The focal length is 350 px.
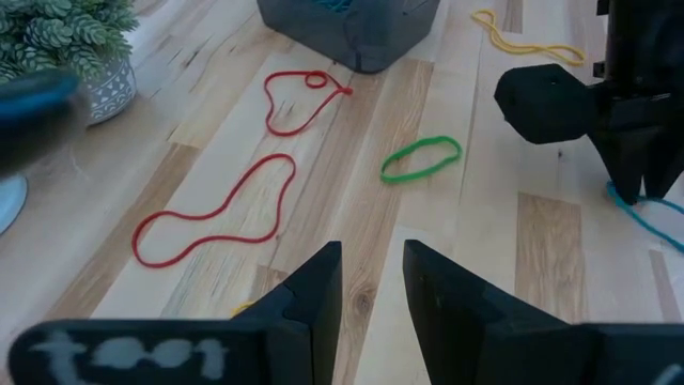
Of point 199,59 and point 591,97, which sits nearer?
point 591,97

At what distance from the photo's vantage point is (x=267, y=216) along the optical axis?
0.263m

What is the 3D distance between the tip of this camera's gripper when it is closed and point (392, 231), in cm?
14.7

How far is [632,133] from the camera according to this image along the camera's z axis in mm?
234

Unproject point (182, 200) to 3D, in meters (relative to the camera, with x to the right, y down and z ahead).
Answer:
(-0.128, 0.003, 0.273)

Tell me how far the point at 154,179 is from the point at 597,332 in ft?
1.021

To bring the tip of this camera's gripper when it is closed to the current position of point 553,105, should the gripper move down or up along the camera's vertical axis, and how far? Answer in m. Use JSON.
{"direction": "up", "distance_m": 0.077}

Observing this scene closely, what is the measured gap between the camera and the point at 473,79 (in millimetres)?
347

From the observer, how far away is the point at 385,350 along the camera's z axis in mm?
210

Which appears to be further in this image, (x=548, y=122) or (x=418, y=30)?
(x=418, y=30)

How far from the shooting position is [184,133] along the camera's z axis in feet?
1.029

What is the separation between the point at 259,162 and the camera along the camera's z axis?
0.292 m

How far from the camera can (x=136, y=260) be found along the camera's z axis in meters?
0.246

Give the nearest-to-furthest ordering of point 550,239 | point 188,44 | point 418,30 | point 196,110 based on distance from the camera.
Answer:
point 550,239 → point 196,110 → point 418,30 → point 188,44

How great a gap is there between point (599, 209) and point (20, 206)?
44.9cm

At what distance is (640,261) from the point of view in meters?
0.238

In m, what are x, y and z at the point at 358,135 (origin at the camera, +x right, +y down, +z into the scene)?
(0.013, -0.054, 0.308)

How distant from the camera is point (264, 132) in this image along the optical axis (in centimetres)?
31.2

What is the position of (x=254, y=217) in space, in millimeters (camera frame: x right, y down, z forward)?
(-68, 16, 263)

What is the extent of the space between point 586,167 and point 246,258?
28.0 centimetres

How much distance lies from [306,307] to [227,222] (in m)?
0.212

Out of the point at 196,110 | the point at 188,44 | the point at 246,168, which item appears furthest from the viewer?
the point at 188,44

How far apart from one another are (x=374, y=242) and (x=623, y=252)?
17.6cm

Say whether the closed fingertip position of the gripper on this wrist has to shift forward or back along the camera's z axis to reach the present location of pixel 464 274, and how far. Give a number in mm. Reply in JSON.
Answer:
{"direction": "back", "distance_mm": 29}

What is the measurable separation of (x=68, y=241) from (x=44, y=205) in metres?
0.046

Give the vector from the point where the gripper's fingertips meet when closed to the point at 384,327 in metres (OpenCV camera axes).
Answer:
(0.015, 0.063, 0.108)

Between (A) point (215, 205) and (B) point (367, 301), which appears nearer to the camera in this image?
(B) point (367, 301)
